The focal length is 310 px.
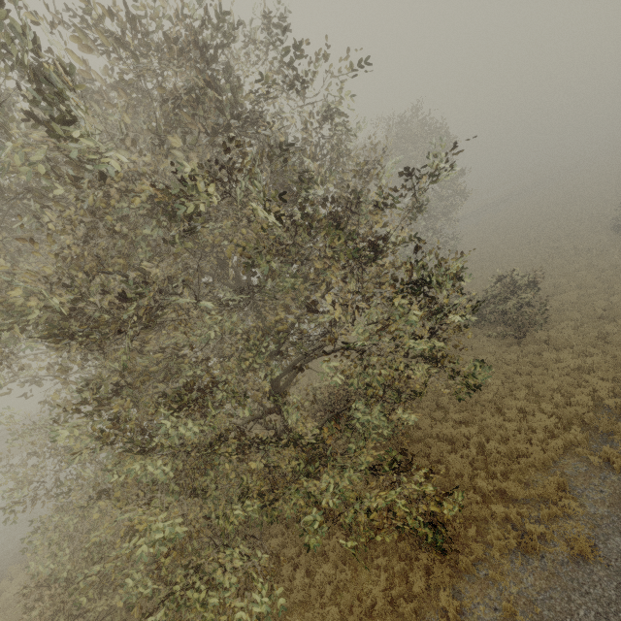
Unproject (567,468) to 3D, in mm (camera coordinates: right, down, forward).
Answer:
(8718, 5356, 10547)

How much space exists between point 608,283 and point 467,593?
66.7 feet

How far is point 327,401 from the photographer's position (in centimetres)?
1415

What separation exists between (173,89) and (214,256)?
13.1ft

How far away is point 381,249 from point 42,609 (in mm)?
14397

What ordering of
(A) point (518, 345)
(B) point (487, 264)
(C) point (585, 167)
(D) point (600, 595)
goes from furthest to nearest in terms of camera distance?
(C) point (585, 167) > (B) point (487, 264) > (A) point (518, 345) > (D) point (600, 595)

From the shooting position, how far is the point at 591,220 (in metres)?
29.7

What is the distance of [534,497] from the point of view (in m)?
10.1

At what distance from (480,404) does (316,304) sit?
35.6 ft

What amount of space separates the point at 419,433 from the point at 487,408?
3.20 meters

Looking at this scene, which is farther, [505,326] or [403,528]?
[505,326]

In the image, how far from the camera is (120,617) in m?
10.3

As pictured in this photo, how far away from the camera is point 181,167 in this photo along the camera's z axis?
150 inches

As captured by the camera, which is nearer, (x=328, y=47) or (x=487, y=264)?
(x=328, y=47)

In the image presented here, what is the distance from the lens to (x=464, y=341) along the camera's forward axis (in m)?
18.4

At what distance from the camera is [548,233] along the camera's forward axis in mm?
29797

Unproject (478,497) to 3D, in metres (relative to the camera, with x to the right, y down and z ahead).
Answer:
(5.66, 6.28, 10.44)

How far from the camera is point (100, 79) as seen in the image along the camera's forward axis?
4473 mm

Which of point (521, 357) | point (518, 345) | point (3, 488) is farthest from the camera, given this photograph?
point (3, 488)

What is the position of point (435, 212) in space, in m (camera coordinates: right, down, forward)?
(9.90, -7.74, 24.66)

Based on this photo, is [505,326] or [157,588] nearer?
[157,588]

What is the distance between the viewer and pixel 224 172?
9422 millimetres
